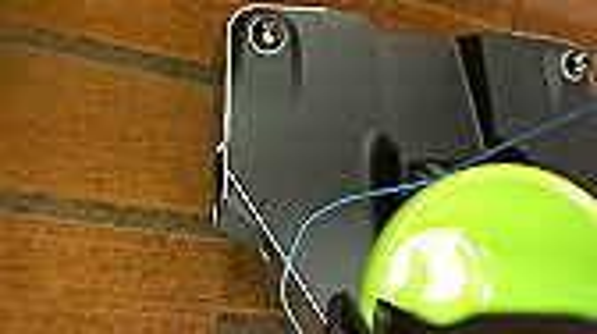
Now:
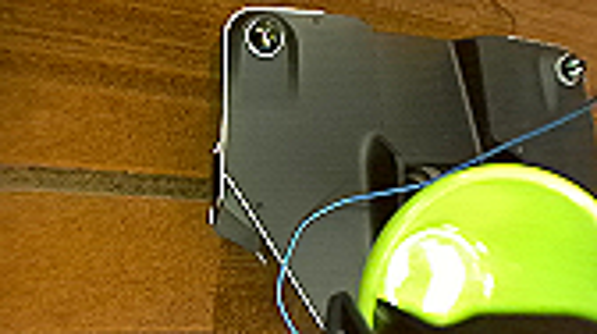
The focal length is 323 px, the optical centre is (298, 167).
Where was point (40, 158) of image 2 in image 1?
[87, 32]
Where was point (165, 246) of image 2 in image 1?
[196, 130]
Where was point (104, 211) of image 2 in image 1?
[142, 89]
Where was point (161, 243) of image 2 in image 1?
[193, 126]
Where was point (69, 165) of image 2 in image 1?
[113, 42]
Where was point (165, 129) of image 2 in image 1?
[204, 21]
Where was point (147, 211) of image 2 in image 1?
[182, 95]
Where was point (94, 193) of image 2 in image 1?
[134, 71]
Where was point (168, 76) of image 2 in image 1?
out of view
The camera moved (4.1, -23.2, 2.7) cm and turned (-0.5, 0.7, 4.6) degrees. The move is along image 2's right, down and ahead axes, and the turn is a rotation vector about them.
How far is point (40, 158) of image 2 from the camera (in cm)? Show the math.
Same point in image 1: (87, 32)
Lens distortion: small
With the camera's turn undone = (87, 32) rotated by (0.5, -0.7, -4.6) degrees = (70, 45)
Parallax in y = 45 − 158 = -113 px
Pixels from centre = 45 − 167 = -122 px
Depth = (focal length × move down − pixels from centre × move ahead) ÷ parallax = (323 × (-23.2) − (-122) × 2.7) ÷ (-113) = (-7493.6 − (-329.4)) ÷ (-113) = -7164.2 ÷ (-113) = 63.4 cm
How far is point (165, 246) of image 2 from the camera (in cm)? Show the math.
Same point in image 1: (196, 130)
Lens distortion: small
With the camera's turn undone = (196, 130) rotated by (0.5, -0.7, -4.6) degrees = (189, 135)
Parallax in y = 135 − 246 = -111 px
Pixels from centre = 135 − 167 = -32 px
Depth = (focal length × move down − pixels from centre × move ahead) ÷ parallax = (323 × (-23.2) − (-32) × 2.7) ÷ (-111) = (-7493.6 − (-86.4)) ÷ (-111) = -7407.2 ÷ (-111) = 66.7 cm
